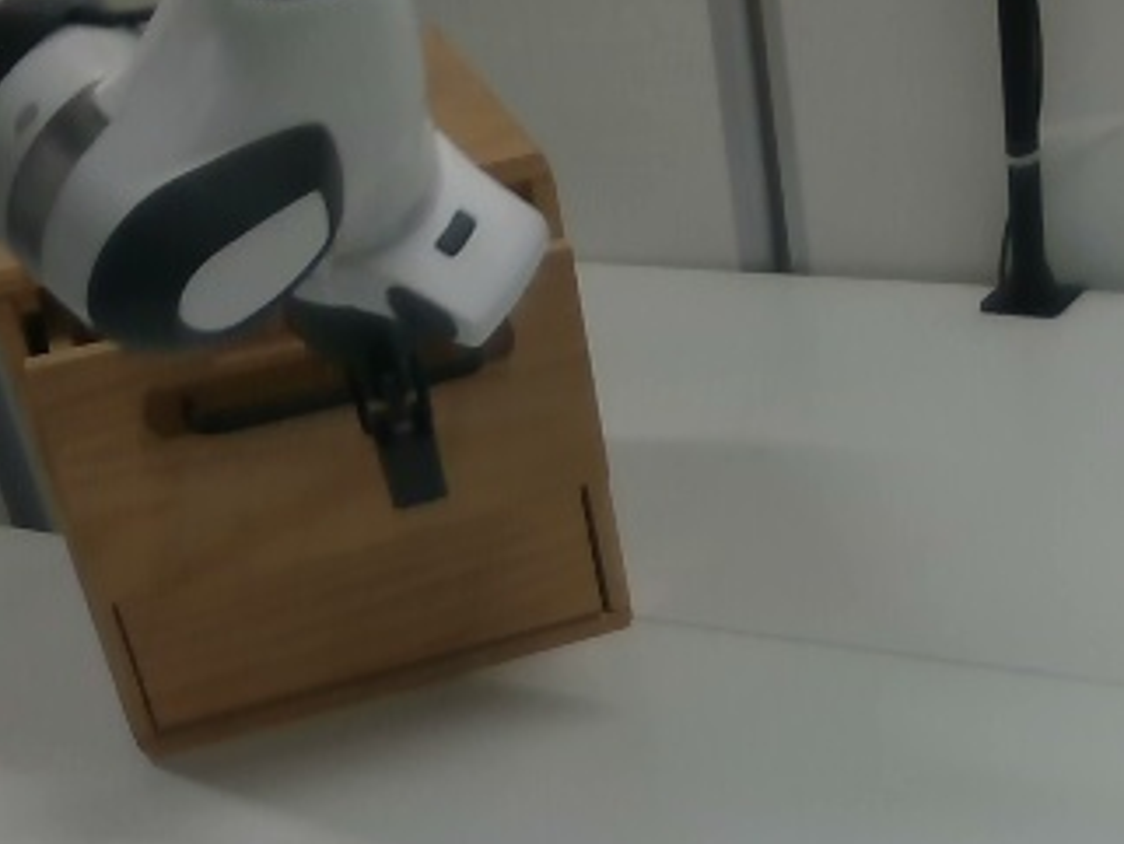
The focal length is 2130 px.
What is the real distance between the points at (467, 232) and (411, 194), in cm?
3.2
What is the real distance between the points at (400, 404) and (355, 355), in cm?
3.2
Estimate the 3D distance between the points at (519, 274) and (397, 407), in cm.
11.0
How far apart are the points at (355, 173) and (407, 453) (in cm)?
17.5
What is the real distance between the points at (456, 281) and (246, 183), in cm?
12.7
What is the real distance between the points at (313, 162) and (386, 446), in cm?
19.7
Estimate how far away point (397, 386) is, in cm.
98.3
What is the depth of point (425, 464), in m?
0.994
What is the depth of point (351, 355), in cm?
96.1
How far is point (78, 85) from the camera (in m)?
0.775
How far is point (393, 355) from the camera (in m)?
0.966
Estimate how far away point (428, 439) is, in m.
0.979
